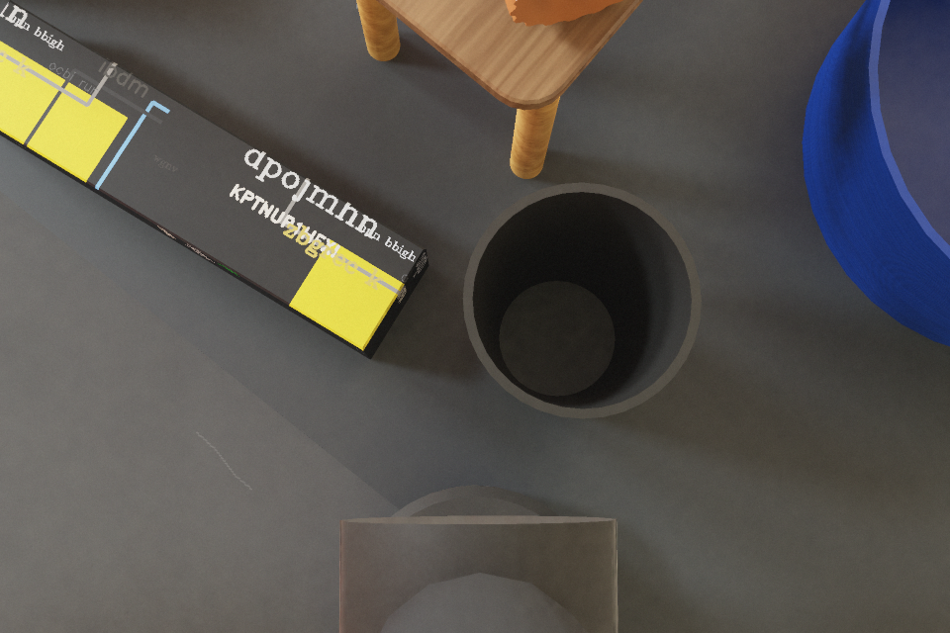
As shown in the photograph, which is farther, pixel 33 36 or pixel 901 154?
pixel 901 154

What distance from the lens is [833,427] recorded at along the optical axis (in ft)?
1.668

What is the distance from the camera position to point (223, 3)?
528 mm

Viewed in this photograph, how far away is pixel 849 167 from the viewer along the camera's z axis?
461mm

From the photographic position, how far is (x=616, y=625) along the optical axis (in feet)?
1.102

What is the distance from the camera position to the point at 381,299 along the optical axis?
1.557 feet

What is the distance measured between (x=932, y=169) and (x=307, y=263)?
25.1 cm

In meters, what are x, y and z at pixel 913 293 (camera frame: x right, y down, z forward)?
(0.160, -0.008, 0.472)

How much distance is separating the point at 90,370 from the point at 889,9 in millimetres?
351

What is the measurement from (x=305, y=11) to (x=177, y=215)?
0.108m

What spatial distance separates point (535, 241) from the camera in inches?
17.64

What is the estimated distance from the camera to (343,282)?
47.5 centimetres

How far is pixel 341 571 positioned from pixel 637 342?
6.62 inches

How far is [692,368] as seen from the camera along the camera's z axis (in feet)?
1.677

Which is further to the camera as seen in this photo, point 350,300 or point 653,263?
point 350,300

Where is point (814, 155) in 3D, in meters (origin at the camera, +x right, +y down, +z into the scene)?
(0.132, -0.062, 0.503)

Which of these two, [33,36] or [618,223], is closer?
[618,223]
